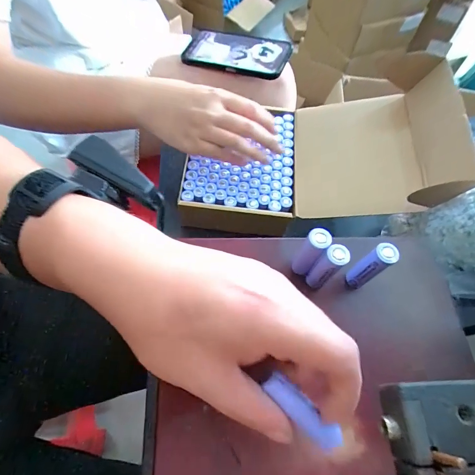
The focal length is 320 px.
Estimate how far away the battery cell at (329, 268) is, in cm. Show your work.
Opposite edges: (307, 285), (346, 247)
Physical size ~ 3.6 cm
Size in pixels = sqrt((346 - 307)**2 + (285 - 247)**2) = 54 px
Distance from the camera = focal length * physical size / size in pixels = 320 * 3.6 / 54 = 21.3 cm
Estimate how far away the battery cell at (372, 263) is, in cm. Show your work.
Opposite edges: (345, 283), (396, 247)
Physical size ~ 4.3 cm
Size in pixels = sqrt((396 - 345)**2 + (283 - 247)**2) = 62 px
Distance from the camera = focal length * physical size / size in pixels = 320 * 4.3 / 62 = 22.2 cm
